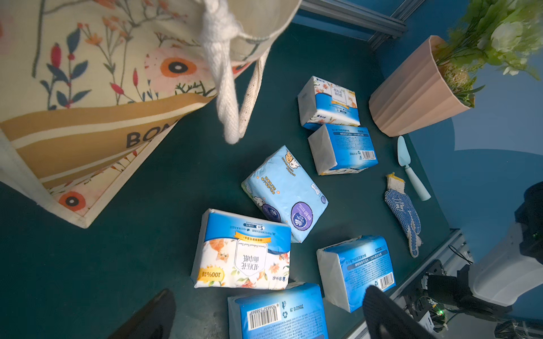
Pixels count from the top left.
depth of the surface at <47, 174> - 15.7cm
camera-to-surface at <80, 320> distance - 21.6cm
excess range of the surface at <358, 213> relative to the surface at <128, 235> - 20.4cm
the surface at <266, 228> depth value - 27.0cm
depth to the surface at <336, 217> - 42.5cm
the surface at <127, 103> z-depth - 15.3cm
